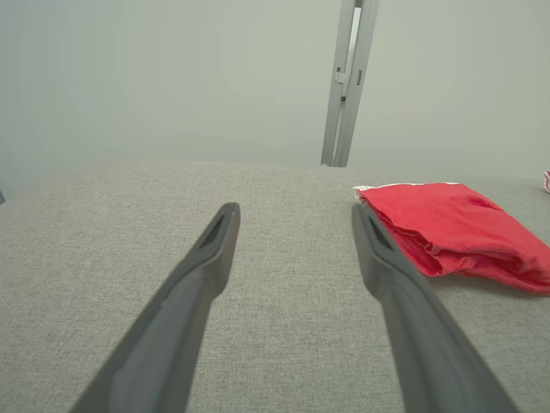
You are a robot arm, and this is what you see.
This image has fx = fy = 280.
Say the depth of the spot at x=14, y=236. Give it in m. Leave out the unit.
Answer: 0.304
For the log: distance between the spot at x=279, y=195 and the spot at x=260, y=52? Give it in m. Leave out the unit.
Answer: 0.458
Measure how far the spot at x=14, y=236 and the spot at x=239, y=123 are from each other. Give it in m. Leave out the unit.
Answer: 0.551
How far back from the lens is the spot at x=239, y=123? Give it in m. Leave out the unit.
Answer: 0.753
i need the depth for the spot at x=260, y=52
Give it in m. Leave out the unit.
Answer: 0.660
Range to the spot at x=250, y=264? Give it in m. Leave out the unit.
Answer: 0.271
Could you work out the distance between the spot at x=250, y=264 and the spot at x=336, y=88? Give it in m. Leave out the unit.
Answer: 0.590
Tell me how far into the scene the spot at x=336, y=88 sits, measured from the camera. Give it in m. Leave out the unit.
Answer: 0.702
